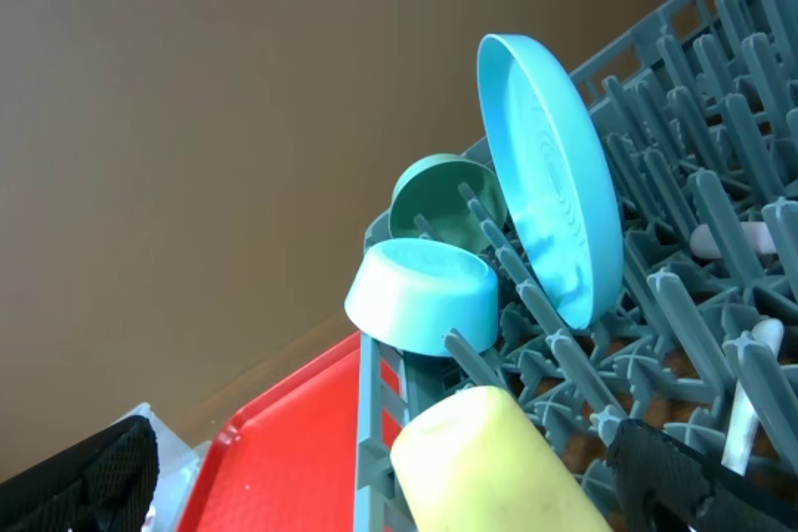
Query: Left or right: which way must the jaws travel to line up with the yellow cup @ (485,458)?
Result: right
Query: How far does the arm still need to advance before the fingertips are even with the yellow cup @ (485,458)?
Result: 2.4 in
